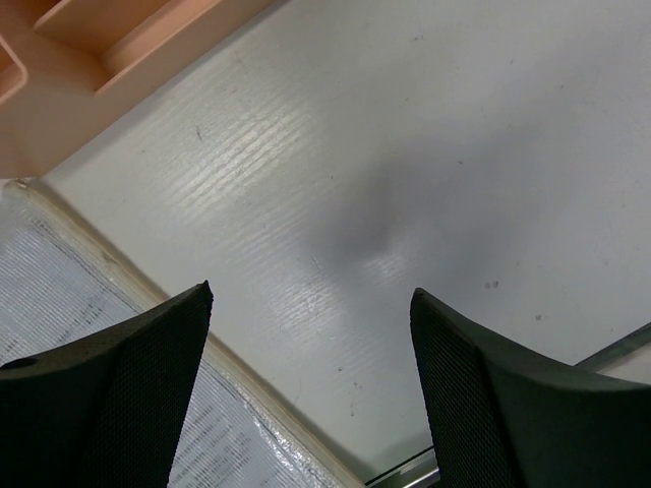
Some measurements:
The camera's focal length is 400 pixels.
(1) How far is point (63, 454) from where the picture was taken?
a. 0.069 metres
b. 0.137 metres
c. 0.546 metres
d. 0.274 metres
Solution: a. 0.069 metres
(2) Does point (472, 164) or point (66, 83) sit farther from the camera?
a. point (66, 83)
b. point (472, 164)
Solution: b. point (472, 164)
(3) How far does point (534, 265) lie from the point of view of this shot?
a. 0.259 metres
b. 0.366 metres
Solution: a. 0.259 metres
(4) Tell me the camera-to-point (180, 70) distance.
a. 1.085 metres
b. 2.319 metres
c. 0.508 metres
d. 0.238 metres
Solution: d. 0.238 metres
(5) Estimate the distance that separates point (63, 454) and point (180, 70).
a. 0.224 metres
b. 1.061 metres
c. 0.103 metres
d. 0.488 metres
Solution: a. 0.224 metres
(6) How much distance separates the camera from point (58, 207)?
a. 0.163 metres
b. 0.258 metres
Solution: b. 0.258 metres
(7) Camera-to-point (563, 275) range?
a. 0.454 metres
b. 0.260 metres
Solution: b. 0.260 metres
